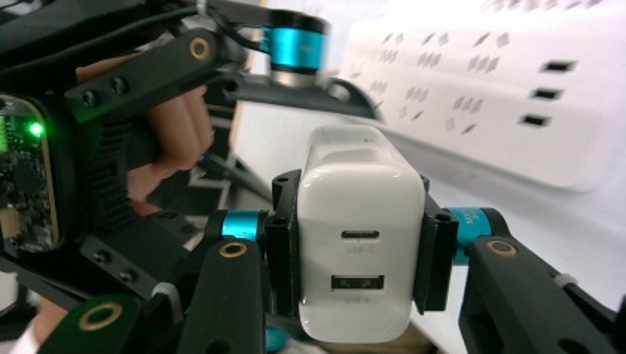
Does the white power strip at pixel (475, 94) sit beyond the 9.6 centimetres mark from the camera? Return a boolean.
true
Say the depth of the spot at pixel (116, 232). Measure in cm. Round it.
12 centimetres or so.
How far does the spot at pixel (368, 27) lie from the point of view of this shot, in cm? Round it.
Roughly 28 centimetres.
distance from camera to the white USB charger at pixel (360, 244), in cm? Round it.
Roughly 8 centimetres from the viewpoint.
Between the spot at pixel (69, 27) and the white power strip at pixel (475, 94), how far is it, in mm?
~199 millimetres
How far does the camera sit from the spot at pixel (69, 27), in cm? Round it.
Roughly 10 centimetres.
